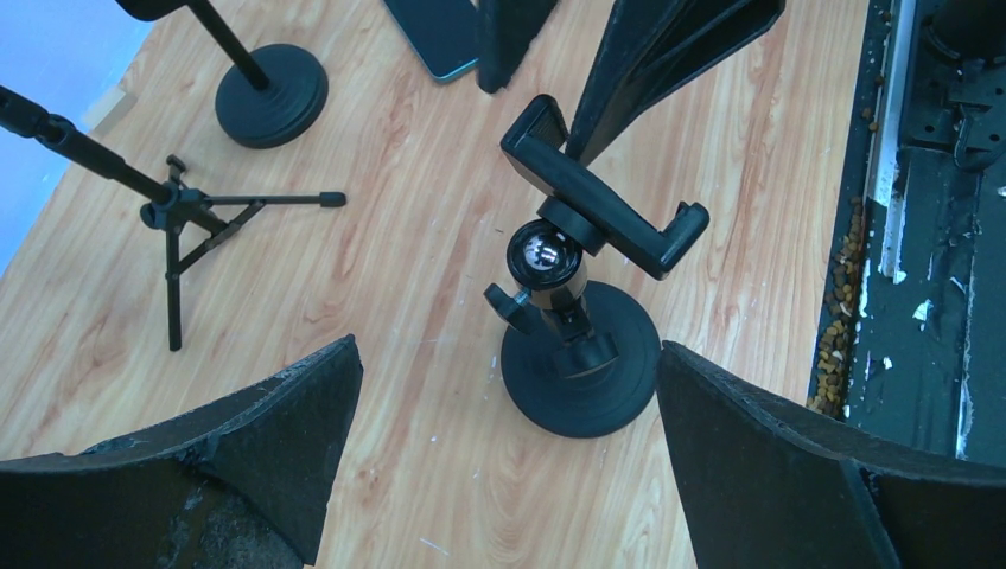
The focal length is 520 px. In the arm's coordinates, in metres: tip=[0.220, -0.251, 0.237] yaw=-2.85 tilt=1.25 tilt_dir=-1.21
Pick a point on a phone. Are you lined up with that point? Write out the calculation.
Phone: pixel (438, 23)
Spot straight below the gripper: (575, 422)
Offset right in the image ≈ -0.114 m
Offset up in the image ≈ 0.367 m
Image right, in the arm's axes = (cos(yaw), sin(yaw)) = (cos(-2.85), sin(-2.85)) = (-0.958, -0.287)
Image up, in the arm's axes = (-sin(yaw), cos(yaw)) = (0.287, -0.958)
Move = offset right * image right + offset up * image up = -0.114 * (-0.958, -0.287) + 0.367 * (0.287, -0.958) = (0.215, -0.319) m
Target = tip + move = (0.220, -0.251) + (0.215, -0.319) = (0.435, -0.570) m
Distance to move = sqrt(0.215^2 + (-0.319)^2) = 0.385 m
Lined up (within 0.02 m)? 0.385 >= 0.02, so no
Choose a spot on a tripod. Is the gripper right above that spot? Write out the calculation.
Tripod: pixel (179, 204)
Spot straight below the gripper: (575, 422)
Offset right in the image ≈ -0.286 m
Offset up in the image ≈ 0.157 m
Image right, in the arm's axes = (cos(yaw), sin(yaw)) = (cos(-2.85), sin(-2.85)) = (-0.958, -0.287)
Image up, in the arm's axes = (-sin(yaw), cos(yaw)) = (0.287, -0.958)
Move = offset right * image right + offset up * image up = -0.286 * (-0.958, -0.287) + 0.157 * (0.287, -0.958) = (0.319, -0.068) m
Target = tip + move = (0.220, -0.251) + (0.319, -0.068) = (0.539, -0.319) m
Distance to move = sqrt(0.319^2 + (-0.068)^2) = 0.326 m
Lined up (within 0.02 m)? 0.326 >= 0.02, so no
